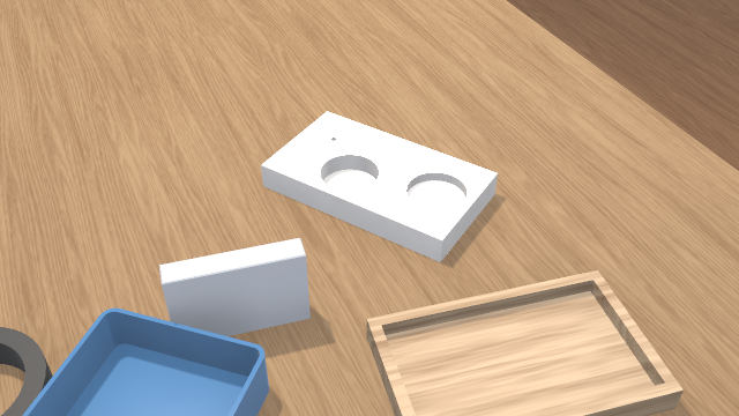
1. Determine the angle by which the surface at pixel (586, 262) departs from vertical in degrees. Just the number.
90
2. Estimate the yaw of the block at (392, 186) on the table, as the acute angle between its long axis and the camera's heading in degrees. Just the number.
58
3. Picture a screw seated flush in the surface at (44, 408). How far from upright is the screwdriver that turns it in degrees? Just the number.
90
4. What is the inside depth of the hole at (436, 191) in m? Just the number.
0.008
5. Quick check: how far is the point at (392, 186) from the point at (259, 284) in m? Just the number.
0.166
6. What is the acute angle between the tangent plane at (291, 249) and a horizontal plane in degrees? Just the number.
0
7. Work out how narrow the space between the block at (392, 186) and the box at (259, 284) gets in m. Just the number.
0.091
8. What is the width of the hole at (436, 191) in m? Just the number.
0.050
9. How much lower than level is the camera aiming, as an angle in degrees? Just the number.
41
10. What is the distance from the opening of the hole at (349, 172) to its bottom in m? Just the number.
0.016
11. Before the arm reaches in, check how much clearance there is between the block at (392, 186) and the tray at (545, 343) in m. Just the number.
0.058
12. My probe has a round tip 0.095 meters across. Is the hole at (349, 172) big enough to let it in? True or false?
false
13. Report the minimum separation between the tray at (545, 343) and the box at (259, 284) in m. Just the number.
0.045
